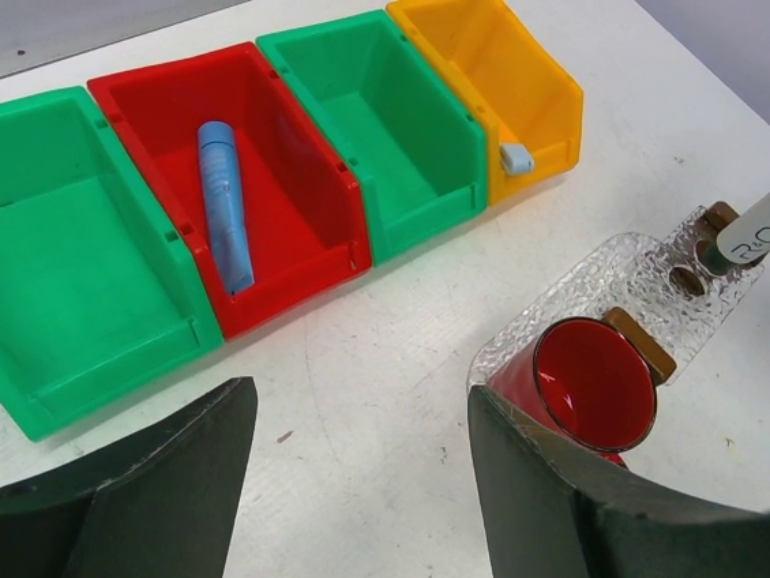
How much lateral travel brings the tool tip in line with the bright blue tube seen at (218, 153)? Tell me briefly. -> Probably 11.6cm to the left.
How far does the yellow bin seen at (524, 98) sit from the gripper fingertips? Tell me briefly. -> Roughly 44.7cm.
please estimate depth for the bright blue tube
Tell me briefly. -> Approximately 39.2cm.
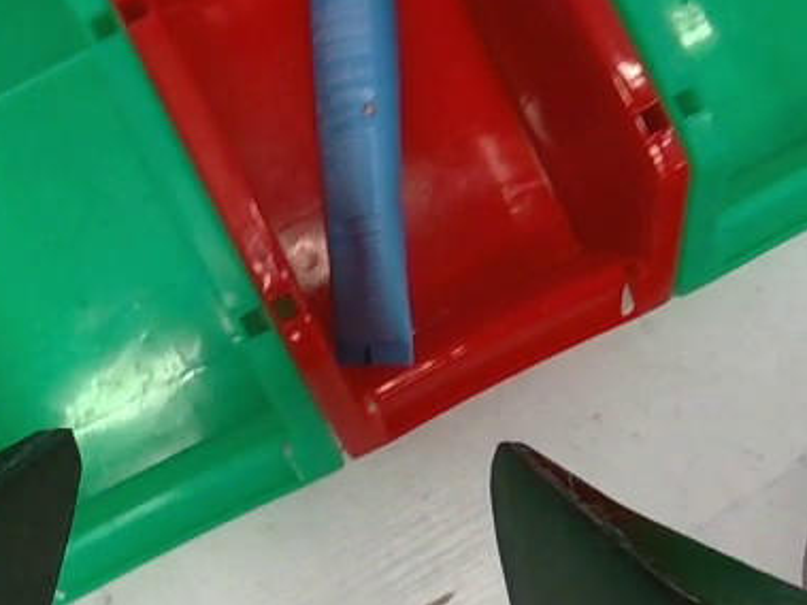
How much lateral travel brings the tool tip in line with the red bin seen at (541, 150)? Tell me briefly. -> Probably 8.4cm to the right.
please estimate depth for the red bin seen at (541, 150)
Tell me briefly. -> Approximately 29.1cm.
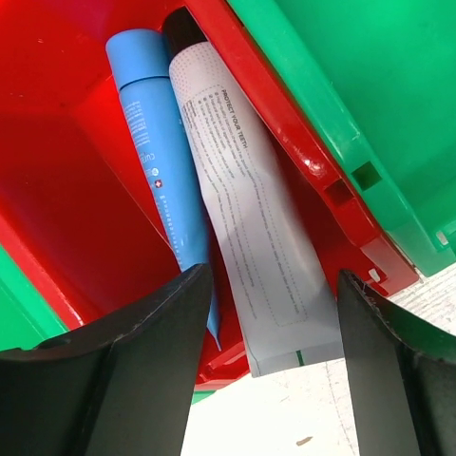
How much lateral travel brings the tool tip in line with the bright blue tube? Tell me briefly. -> Probably 6.0cm to the left.
please estimate depth for the bright blue tube
Tell me briefly. -> Approximately 16.0cm.
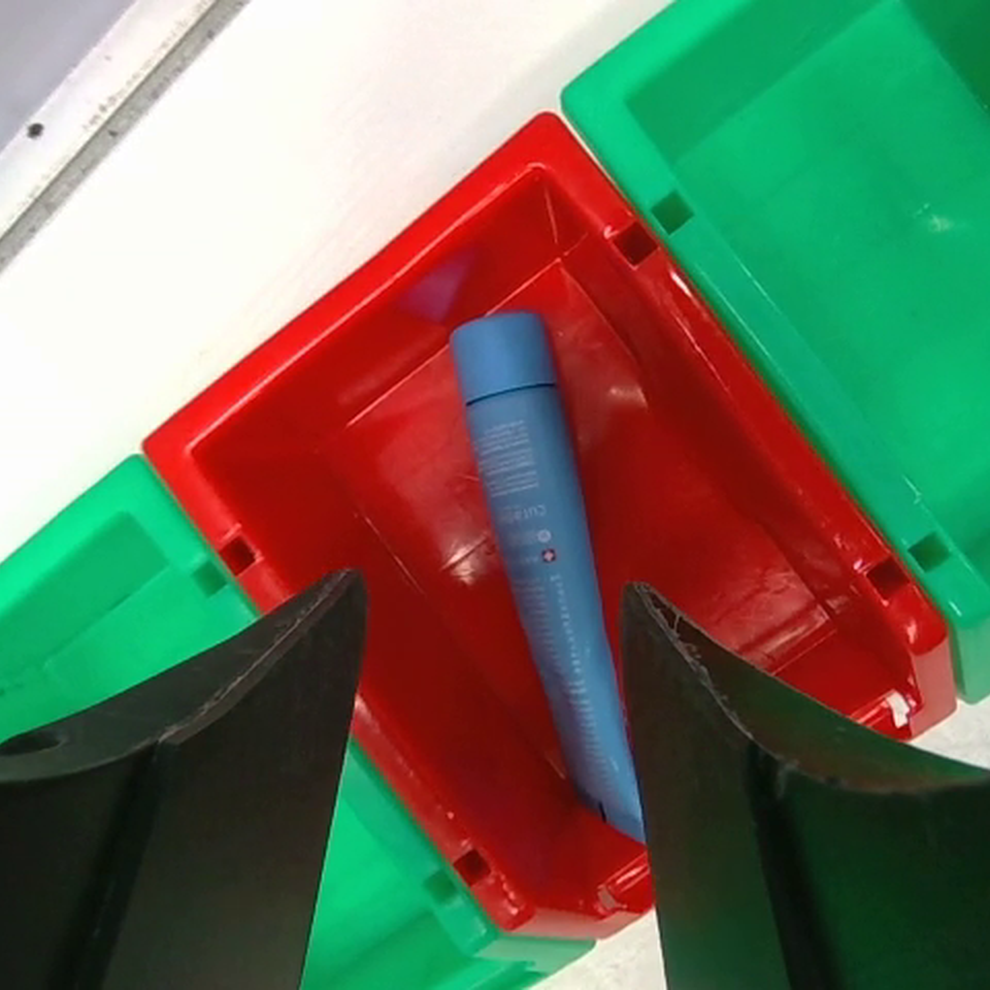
please estimate depth for the bright blue tube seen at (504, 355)
Tell me briefly. -> Approximately 22.3cm.
